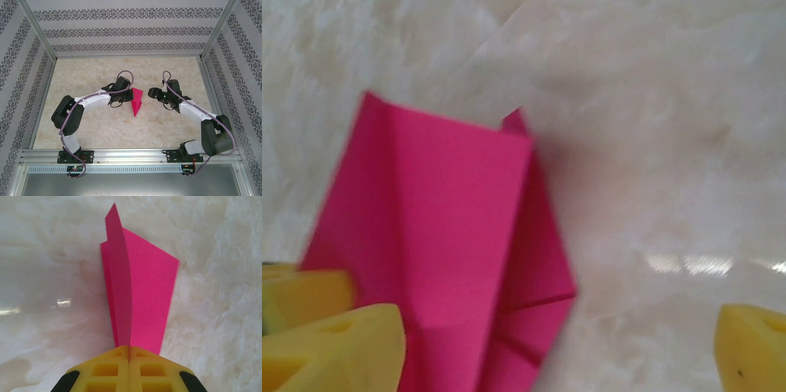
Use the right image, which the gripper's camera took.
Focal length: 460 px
### Is the robot's tool lined up with the paper plane near [436, 242], allowing 4 cm of error? (yes/no)
No.

